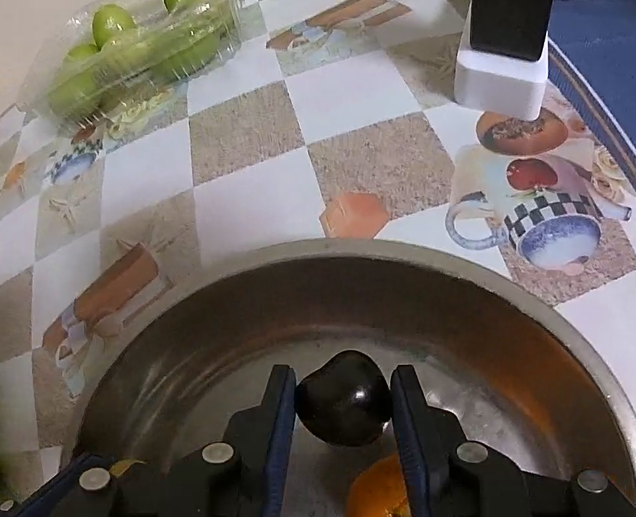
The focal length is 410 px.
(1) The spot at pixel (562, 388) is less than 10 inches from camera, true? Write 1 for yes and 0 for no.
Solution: 1
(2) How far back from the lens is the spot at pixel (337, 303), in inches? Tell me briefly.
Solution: That's 6.2 inches.
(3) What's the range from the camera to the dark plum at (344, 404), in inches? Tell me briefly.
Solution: Its depth is about 4.3 inches.
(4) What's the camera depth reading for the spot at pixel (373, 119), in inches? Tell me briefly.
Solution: The depth is 8.3 inches.
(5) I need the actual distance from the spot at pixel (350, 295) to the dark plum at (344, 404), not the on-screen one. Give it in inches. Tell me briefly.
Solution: Around 2.1 inches, point to point.
